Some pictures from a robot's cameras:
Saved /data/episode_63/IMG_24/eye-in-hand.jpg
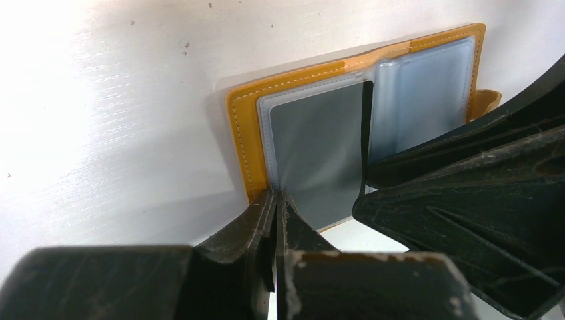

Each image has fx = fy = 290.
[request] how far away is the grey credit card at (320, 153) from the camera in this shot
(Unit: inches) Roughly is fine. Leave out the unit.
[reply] 6
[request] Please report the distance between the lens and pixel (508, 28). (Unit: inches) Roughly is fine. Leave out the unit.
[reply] 7
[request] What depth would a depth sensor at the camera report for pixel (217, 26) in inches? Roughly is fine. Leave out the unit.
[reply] 4
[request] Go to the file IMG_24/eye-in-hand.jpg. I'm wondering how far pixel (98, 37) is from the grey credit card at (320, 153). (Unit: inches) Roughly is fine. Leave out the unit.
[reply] 4
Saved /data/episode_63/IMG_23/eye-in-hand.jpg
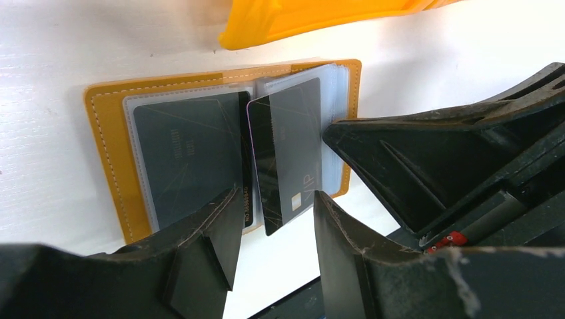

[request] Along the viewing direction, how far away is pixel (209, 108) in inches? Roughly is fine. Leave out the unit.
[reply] 5
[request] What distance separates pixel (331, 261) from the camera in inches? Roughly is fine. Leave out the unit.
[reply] 3
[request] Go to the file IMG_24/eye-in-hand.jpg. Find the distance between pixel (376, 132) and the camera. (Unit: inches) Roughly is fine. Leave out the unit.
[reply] 6
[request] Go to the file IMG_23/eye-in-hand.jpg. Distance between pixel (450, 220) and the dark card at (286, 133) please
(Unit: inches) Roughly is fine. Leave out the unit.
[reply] 4
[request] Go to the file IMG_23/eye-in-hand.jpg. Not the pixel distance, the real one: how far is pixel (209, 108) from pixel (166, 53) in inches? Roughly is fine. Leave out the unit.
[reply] 1
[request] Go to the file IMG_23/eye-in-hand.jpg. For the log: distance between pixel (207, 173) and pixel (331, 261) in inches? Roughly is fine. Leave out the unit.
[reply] 3
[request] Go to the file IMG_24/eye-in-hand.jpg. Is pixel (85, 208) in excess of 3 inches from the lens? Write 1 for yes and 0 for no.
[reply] 1
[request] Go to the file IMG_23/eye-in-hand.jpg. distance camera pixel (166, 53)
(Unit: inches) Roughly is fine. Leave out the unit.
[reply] 5
